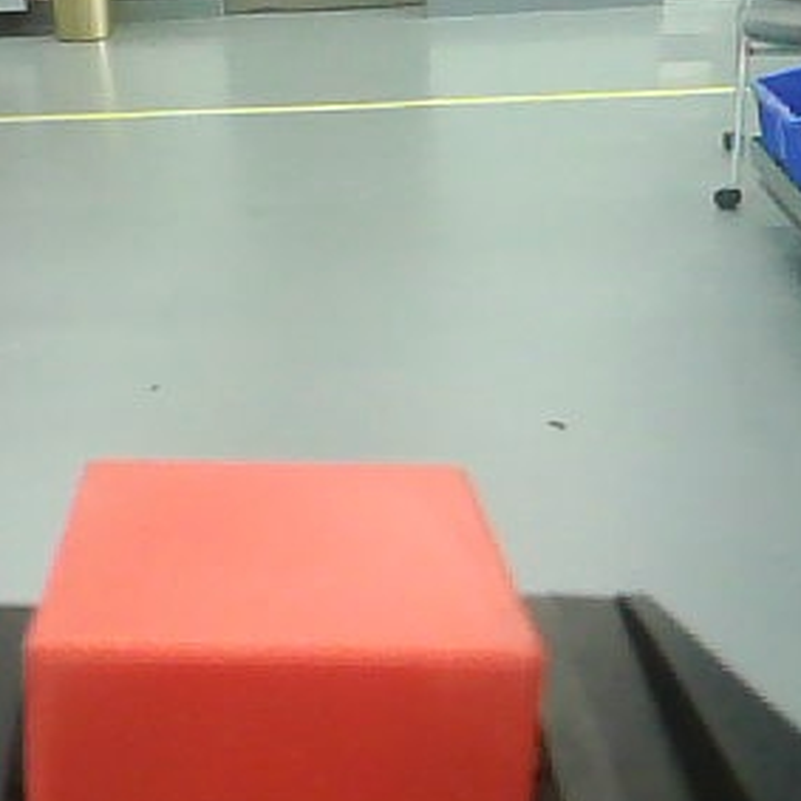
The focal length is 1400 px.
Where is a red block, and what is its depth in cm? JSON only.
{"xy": [284, 680], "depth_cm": 9.1}
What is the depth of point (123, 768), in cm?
8.8
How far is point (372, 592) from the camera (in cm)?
9.5
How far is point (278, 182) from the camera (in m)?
3.64
